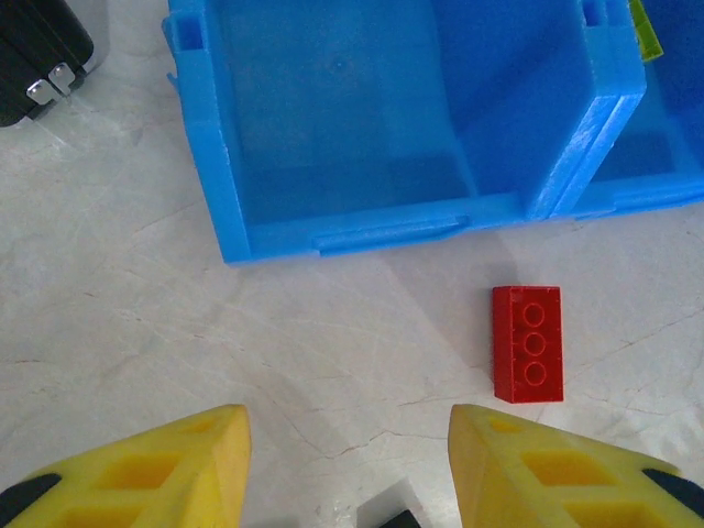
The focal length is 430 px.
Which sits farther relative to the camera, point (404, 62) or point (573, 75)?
point (404, 62)

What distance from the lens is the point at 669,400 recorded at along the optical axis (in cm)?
27.2

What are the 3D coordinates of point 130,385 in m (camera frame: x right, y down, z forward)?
(-0.112, 0.062, 0.222)

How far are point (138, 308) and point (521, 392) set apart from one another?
21.1 centimetres

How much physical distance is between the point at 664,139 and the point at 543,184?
0.164 metres

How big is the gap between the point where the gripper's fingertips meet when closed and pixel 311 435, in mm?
154

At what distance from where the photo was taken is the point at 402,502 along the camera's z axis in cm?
23.9

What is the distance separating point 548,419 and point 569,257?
10.0cm

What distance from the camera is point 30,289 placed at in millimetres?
218

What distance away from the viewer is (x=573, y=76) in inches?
6.42

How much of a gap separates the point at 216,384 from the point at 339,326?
7.3cm

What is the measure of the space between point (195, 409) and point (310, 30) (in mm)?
225

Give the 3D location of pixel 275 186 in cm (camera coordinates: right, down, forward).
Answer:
(-3.9, -4.4, 24.3)

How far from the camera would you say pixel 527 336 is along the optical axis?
0.780 ft

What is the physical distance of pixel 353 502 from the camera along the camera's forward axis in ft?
0.771

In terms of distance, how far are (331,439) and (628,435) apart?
18.6 centimetres

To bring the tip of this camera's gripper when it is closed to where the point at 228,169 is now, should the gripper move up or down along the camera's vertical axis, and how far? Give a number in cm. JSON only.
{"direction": "up", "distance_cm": 6.8}

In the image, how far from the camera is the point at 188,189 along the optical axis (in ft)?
0.774

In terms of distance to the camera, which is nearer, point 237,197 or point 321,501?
point 237,197

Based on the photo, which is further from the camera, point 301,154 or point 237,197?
point 301,154

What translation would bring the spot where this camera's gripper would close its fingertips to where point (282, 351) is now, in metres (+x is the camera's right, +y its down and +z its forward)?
(-0.036, 0.012, 0.143)

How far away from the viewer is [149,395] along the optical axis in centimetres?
22.3

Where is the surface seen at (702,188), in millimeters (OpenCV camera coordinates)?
(194, -42, 232)

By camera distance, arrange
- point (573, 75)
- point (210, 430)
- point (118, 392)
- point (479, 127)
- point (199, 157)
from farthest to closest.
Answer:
point (479, 127)
point (118, 392)
point (573, 75)
point (199, 157)
point (210, 430)

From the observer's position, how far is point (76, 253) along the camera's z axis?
223 millimetres

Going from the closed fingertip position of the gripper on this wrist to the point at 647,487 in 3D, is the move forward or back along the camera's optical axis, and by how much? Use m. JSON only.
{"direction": "back", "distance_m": 0.034}

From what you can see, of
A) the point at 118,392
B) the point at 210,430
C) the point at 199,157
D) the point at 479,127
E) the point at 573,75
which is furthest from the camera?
the point at 479,127
